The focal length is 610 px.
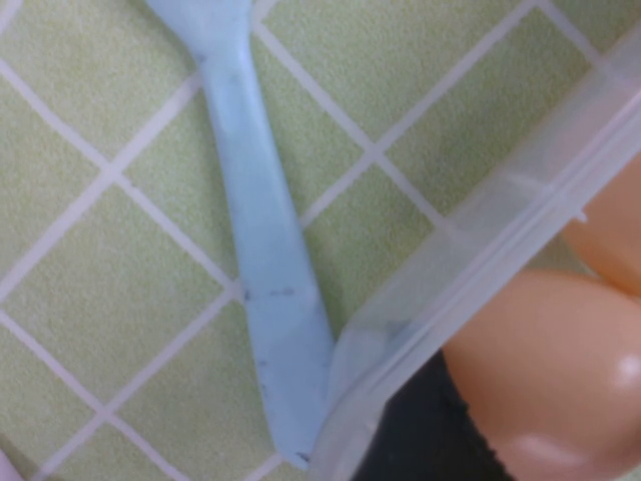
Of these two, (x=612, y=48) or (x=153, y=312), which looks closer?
(x=612, y=48)

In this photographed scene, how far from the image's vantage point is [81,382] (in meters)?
0.154

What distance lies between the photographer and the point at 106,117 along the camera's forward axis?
0.139m

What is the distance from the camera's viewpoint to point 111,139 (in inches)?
5.51

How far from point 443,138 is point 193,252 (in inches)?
2.48

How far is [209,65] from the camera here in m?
0.131

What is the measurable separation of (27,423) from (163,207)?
0.225 feet

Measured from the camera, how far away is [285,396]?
14.4 centimetres

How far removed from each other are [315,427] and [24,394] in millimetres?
75

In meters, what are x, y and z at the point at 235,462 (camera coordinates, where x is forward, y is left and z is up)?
(0.156, 0.022, -0.055)

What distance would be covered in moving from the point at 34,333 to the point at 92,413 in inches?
0.98

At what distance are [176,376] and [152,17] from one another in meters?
0.084

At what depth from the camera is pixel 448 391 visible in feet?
0.288

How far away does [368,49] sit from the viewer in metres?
0.132

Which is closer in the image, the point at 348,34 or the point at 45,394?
the point at 348,34

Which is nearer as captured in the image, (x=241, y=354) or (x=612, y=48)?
(x=612, y=48)

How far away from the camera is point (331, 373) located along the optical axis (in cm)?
14.1

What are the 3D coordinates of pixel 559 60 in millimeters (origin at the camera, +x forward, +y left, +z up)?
(129, -50, 39)

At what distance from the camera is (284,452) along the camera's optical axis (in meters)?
0.148

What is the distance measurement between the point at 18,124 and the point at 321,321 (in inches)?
3.25

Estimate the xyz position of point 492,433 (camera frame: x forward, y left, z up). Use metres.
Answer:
(0.111, -0.031, -0.034)
